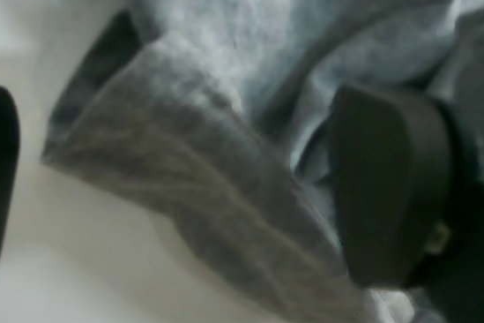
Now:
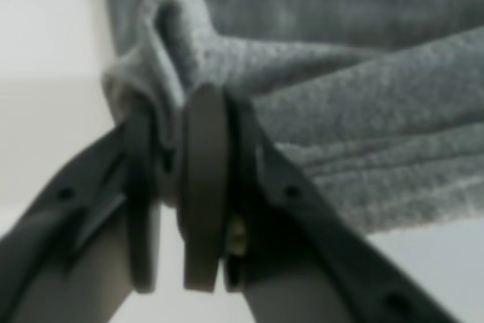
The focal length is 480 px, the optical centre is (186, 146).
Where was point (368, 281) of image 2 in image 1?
on the gripper
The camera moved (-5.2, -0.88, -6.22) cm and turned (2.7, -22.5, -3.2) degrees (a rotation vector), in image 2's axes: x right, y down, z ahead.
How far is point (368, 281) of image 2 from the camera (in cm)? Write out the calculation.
Match in image 1: it moves with the camera, so can't triangulate
Estimated depth ≈ 6.6 cm
